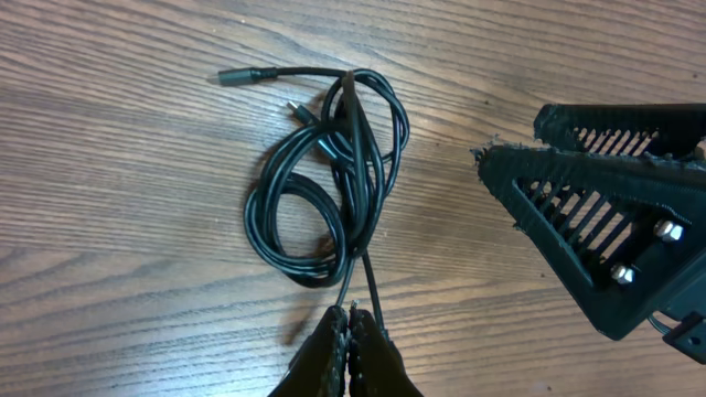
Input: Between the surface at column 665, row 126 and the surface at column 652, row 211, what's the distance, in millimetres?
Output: 89 millimetres
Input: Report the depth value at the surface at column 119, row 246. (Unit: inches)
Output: 8.7 inches
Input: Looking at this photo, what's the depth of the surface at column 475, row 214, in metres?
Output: 0.294 metres
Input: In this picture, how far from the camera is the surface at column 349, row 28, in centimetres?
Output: 25.3 centimetres
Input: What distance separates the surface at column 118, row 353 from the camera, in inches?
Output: 8.9 inches
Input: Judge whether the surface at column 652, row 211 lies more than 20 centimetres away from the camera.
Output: no
